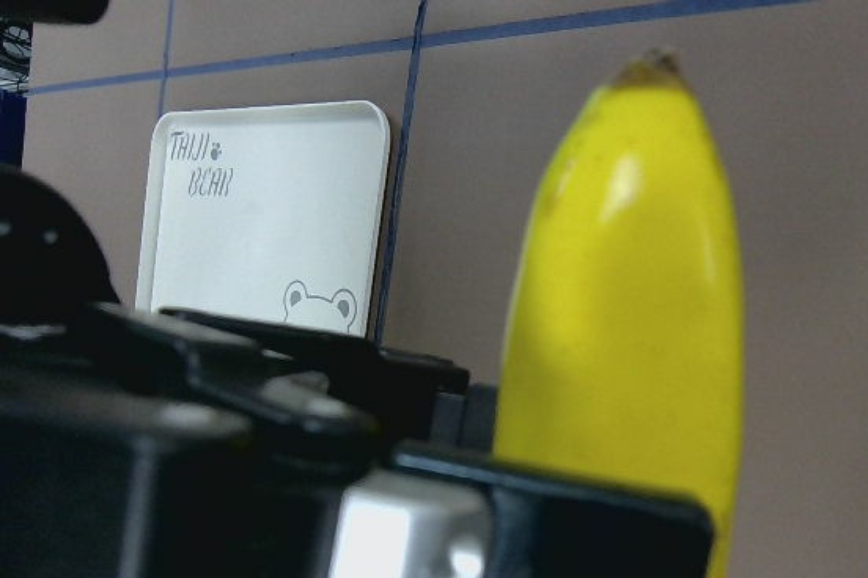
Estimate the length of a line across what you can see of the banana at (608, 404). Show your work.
Real span ~ 3.7 cm
Edge pixels: (500, 398), (740, 413)
Span in the image = sqrt((740 - 500)**2 + (413 - 398)**2) = 240 px
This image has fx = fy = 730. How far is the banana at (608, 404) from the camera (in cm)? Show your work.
Distance = focal length * real span / span in the image = 730 * 3.7 / 240 = 11.3 cm
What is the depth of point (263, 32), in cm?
70.3
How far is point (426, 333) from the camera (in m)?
0.569
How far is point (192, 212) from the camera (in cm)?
77.5
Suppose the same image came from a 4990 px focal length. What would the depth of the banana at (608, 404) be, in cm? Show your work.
Distance = focal length * real span / span in the image = 4990 * 3.7 / 240 = 76.9 cm
